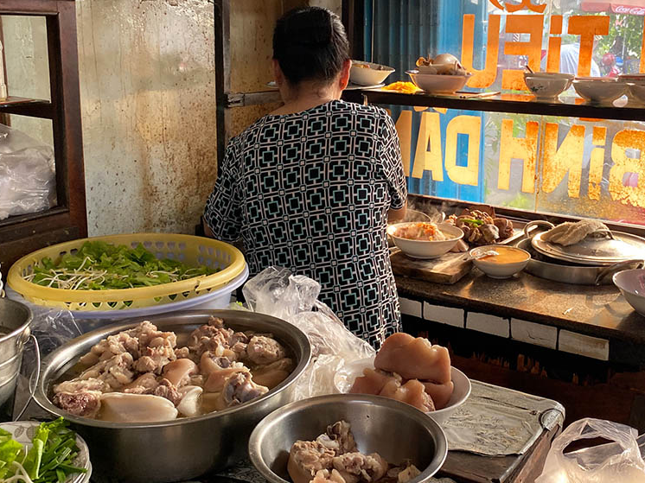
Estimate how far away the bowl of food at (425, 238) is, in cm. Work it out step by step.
Edge pixels: (387, 235), (463, 235)
Real size ≈ 33.9 cm
Apparent size = 463 − 387 = 76 px
Focal length ≈ 690 px
Depth = focal length × real size ÷ apparent size = 690 × 33.9 ÷ 76 = 307.8 cm
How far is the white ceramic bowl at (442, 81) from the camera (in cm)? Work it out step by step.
Edge pixels: (408, 74), (468, 80)
Real size ≈ 28.1 cm
Apparent size = √((468 − 408)² + (80 − 74)²) = 60 px
Depth = focal length × real size ÷ apparent size = 690 × 28.1 ÷ 60 = 323.1 cm
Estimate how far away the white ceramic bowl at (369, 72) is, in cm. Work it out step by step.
Edge pixels: (351, 63), (394, 72)
Real size ≈ 21.3 cm
Apparent size = √((394 − 351)² + (72 − 63)²) = 44 px
Depth = focal length × real size ÷ apparent size = 690 × 21.3 ÷ 44 = 334.0 cm
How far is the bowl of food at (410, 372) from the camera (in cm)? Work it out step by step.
Edge pixels: (365, 368), (469, 394)
Real size ≈ 21.4 cm
Apparent size = √((469 − 365)² + (394 − 368)²) = 107 px
Depth = focal length × real size ÷ apparent size = 690 × 21.4 ÷ 107 = 138.0 cm
